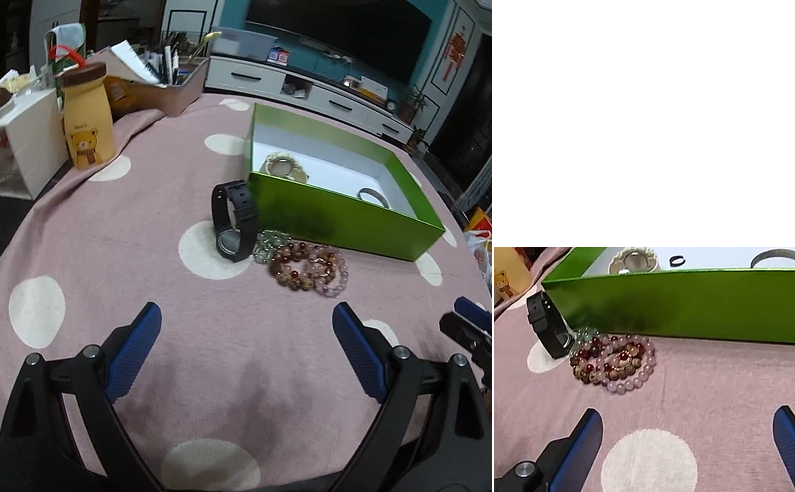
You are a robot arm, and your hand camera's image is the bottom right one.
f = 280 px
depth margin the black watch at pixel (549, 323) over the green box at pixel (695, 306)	0.062 meters
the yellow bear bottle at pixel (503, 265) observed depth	0.417 meters
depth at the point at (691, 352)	0.243 meters
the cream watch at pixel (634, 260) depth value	0.333 meters
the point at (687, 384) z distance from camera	0.225 meters
